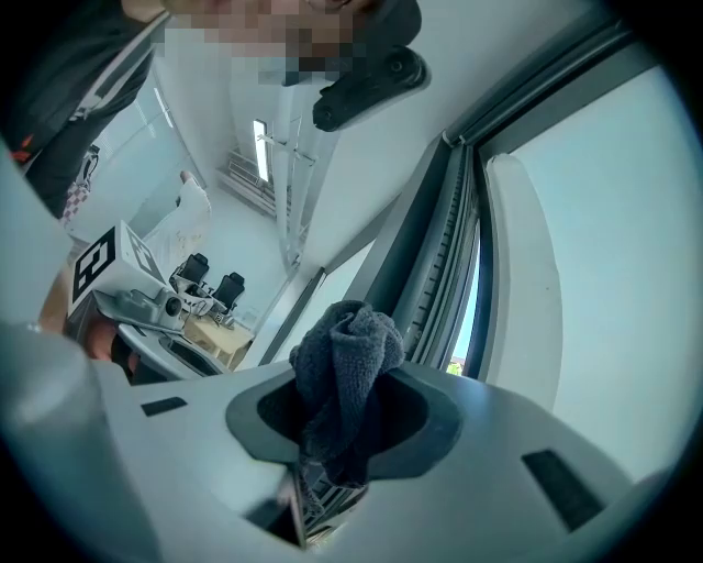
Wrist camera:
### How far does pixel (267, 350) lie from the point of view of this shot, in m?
around 2.435 m

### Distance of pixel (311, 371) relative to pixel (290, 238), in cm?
around 253.3 cm

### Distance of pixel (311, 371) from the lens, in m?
around 0.065 m

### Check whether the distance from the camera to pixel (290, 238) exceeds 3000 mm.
no

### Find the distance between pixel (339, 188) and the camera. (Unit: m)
around 0.720 m

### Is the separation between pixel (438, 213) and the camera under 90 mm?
no

